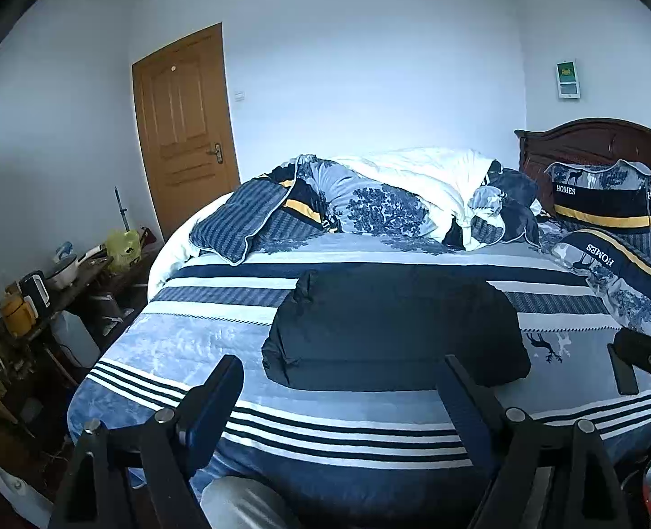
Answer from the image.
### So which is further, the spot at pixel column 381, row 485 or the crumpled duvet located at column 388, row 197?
The crumpled duvet located at column 388, row 197.

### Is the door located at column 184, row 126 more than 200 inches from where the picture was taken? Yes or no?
No.

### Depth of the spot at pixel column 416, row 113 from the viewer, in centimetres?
182 centimetres.

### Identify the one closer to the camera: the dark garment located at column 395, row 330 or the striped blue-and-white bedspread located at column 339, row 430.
The striped blue-and-white bedspread.

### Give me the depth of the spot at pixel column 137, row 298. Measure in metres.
1.57 metres.

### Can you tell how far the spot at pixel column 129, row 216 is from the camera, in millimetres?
2050 millimetres.

